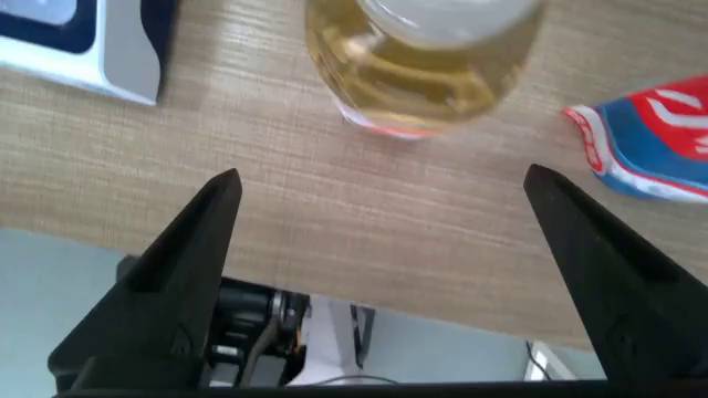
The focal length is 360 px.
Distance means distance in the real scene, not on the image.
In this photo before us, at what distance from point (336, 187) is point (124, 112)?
141mm

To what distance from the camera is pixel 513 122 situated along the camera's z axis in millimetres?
220

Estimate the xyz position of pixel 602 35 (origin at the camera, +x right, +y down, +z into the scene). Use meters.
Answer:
(0.146, -0.097, 0.211)

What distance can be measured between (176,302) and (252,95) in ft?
0.561

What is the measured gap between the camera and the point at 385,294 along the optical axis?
0.238m

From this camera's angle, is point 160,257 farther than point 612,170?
No

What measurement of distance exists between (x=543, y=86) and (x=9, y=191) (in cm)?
34.6

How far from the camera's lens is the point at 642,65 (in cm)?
21.3

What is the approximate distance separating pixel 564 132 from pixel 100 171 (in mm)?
293

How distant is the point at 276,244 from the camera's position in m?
0.234

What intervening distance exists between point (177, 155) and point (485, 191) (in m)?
0.195

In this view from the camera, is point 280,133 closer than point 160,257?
No

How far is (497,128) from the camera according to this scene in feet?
0.725

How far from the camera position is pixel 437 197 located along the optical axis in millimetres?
228

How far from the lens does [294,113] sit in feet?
0.726

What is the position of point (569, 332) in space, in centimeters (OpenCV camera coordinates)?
(14.4, 9.0, 24.1)

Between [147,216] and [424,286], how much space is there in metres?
0.186

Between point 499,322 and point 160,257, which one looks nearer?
point 160,257

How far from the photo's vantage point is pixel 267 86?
219 millimetres

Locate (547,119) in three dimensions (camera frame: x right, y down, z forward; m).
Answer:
(0.118, -0.048, 0.219)

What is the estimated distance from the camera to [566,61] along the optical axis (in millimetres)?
214
